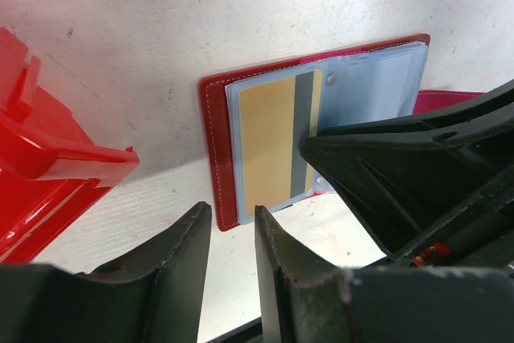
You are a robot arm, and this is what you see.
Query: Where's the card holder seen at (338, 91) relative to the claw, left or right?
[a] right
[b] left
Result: [a]
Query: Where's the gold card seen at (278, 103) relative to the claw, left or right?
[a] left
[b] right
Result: [b]
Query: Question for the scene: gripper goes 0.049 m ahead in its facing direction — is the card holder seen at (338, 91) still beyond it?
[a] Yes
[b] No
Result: [a]
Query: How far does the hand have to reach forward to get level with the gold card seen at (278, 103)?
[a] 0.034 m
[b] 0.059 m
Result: [b]
